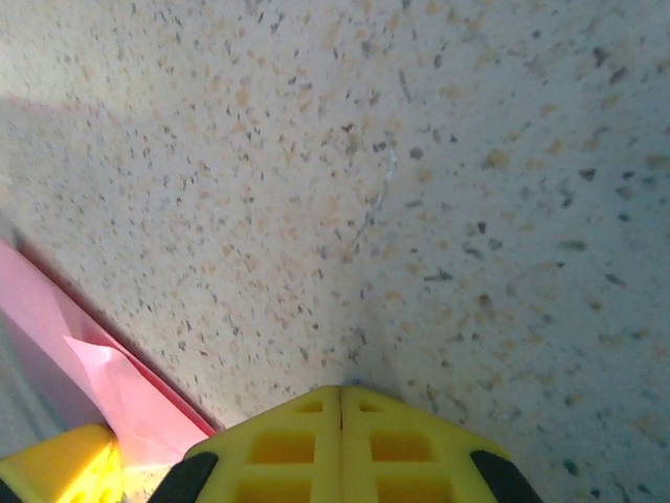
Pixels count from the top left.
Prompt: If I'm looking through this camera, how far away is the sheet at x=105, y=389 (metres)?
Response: Roughly 0.179 metres

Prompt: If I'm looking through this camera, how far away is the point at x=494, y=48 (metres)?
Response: Roughly 0.062 metres

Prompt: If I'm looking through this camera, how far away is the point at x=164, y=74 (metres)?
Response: Roughly 0.115 metres

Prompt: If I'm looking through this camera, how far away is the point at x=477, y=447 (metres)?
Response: Roughly 0.064 metres

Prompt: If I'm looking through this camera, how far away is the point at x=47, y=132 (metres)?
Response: Roughly 0.174 metres

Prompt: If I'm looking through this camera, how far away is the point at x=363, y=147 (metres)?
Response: Roughly 0.080 metres

